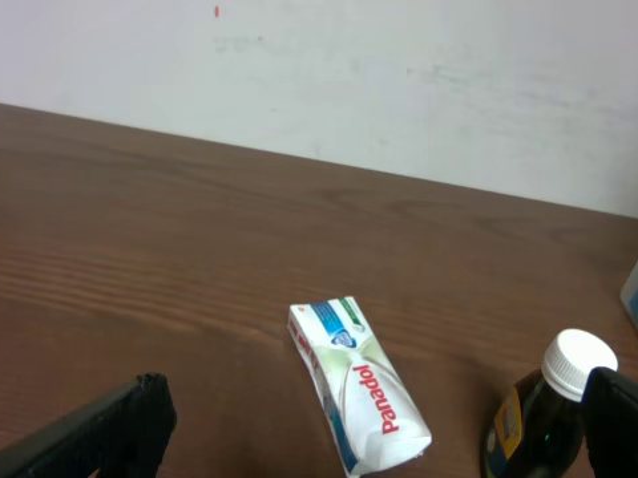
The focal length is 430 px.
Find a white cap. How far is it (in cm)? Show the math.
Pixel: (578, 352)
Endpoints: (552, 387), (600, 339)
Size in pixels = √((600 − 552)² + (387 − 339)²) = 68 px
Real size ≈ 3.5 cm
Distance from the camera = focal length × real size ÷ size in pixels = 430 × 3.5 ÷ 68 = 22.1 cm
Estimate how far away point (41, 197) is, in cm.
42.9
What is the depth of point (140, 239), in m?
0.400
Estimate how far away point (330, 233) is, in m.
0.465
